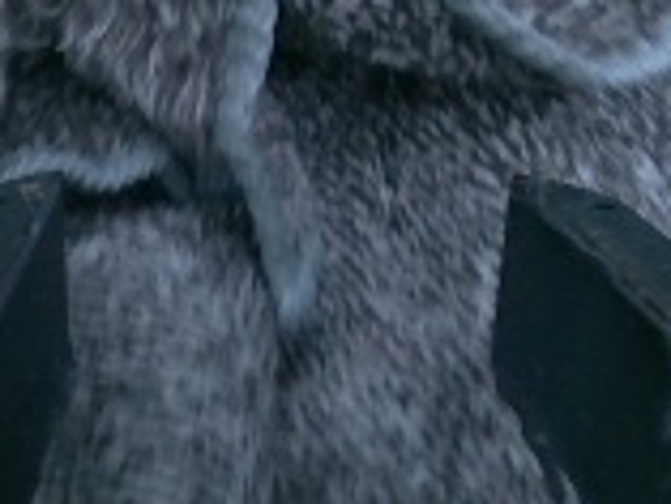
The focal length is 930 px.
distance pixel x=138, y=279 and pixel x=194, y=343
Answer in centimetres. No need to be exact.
1 cm
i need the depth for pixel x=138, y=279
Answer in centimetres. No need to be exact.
10 cm
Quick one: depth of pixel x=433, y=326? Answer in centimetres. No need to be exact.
12 cm
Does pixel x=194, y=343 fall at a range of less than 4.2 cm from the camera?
no
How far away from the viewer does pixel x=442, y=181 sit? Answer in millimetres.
125 mm
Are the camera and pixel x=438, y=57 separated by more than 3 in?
yes
